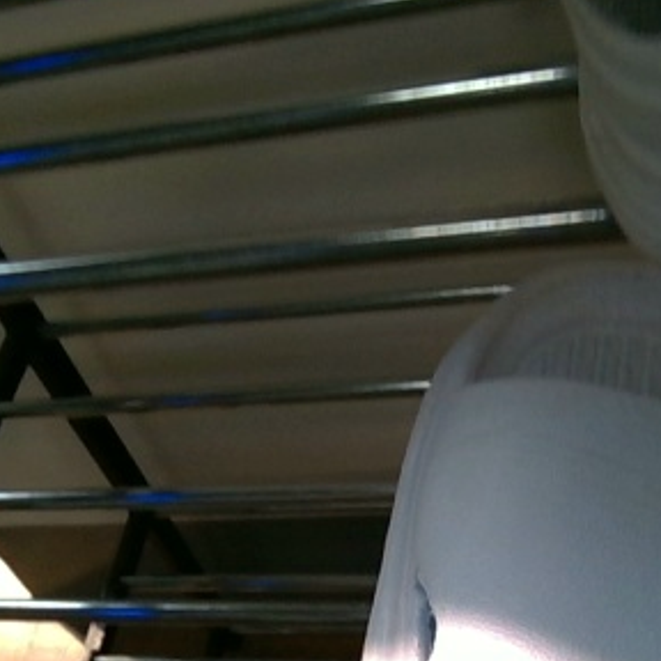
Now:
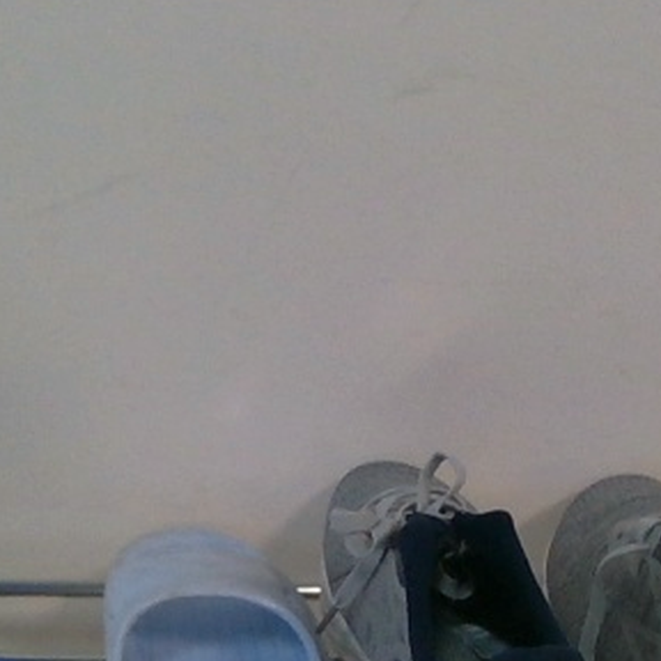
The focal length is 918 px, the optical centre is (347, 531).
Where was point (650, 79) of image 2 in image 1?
out of view
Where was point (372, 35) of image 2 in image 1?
out of view
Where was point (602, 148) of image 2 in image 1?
out of view
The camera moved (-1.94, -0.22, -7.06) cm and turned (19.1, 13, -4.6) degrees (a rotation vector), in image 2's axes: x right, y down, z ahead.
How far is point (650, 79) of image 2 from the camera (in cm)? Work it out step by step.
Match in image 1: out of view, so can't triangulate
Depth ≈ 39.3 cm
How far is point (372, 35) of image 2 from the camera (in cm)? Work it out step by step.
Match in image 1: out of view, so can't triangulate
Depth ≈ 38.6 cm
